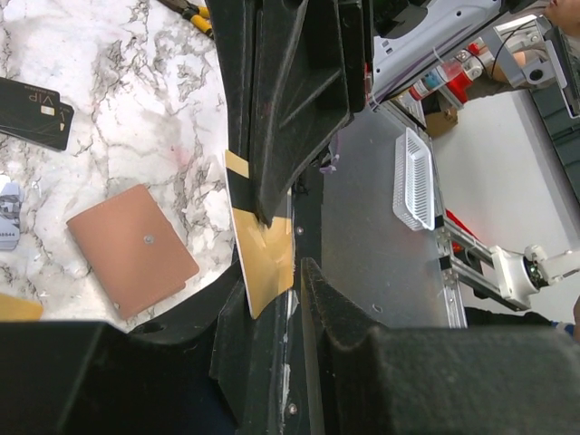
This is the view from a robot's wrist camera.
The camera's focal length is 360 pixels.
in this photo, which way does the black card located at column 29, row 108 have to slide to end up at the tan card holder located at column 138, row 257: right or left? right
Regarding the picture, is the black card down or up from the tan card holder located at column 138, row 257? up
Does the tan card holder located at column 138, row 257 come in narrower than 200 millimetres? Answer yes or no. Yes
